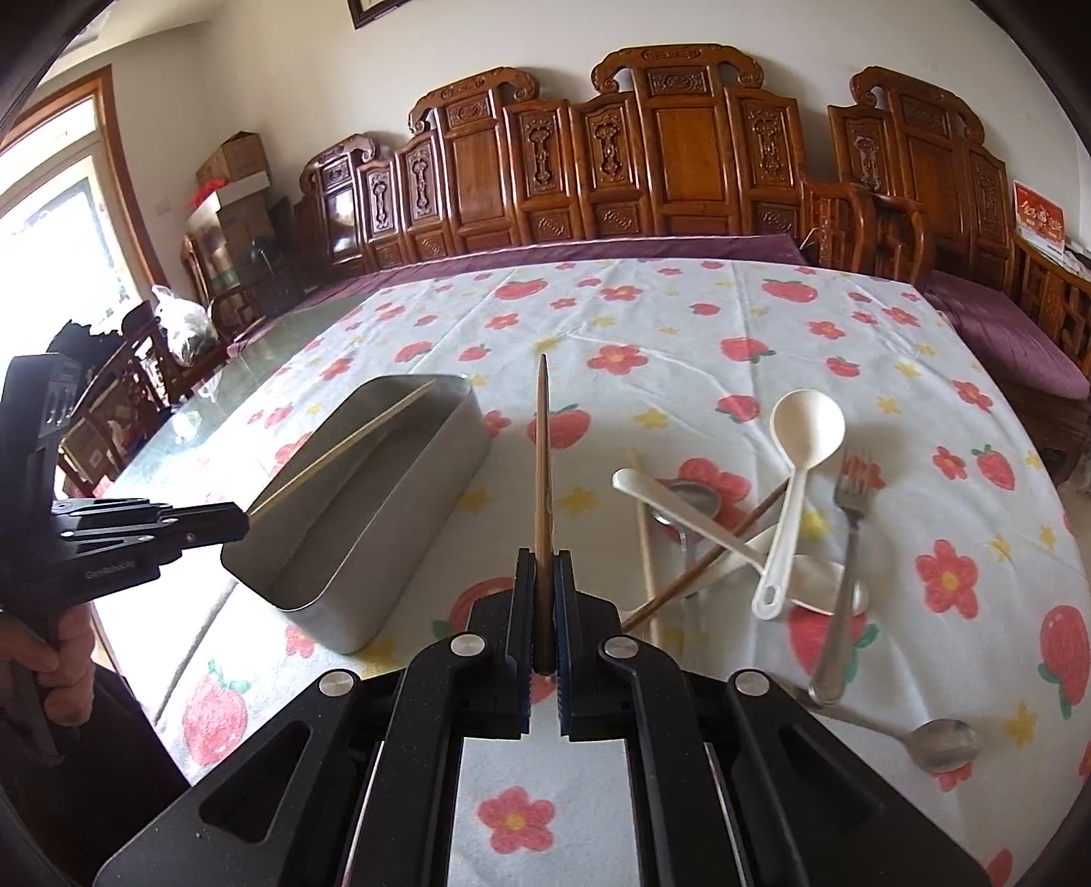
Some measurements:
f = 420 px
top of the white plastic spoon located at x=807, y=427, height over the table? 0.021 m
